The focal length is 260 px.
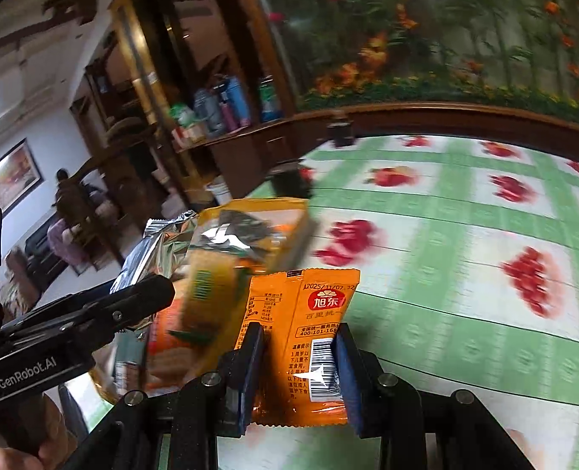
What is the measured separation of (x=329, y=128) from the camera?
612 mm

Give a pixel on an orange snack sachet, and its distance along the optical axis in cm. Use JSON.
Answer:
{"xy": [300, 346], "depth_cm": 10.9}

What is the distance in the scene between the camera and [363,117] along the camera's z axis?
1.203 meters

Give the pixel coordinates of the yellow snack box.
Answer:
[291, 223]

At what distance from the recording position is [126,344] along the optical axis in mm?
214

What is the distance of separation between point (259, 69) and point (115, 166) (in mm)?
1143

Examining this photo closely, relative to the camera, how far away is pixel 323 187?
448 mm

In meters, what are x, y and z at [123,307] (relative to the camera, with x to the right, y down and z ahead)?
(-0.083, 0.034, 0.107)

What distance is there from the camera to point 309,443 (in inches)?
5.26

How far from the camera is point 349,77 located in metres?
1.152

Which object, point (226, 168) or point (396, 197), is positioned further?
point (226, 168)

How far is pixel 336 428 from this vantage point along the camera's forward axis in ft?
0.453

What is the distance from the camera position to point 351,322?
21.0 centimetres

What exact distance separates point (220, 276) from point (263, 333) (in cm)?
13.7

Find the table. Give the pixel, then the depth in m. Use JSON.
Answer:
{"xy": [491, 308], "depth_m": 0.167}

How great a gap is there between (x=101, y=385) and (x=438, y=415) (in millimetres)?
276

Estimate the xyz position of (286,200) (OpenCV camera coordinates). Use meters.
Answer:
(-0.004, -0.044, 0.336)

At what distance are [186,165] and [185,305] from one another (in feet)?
7.109

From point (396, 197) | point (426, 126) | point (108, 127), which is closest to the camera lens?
point (396, 197)

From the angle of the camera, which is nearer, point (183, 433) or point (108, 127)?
point (183, 433)
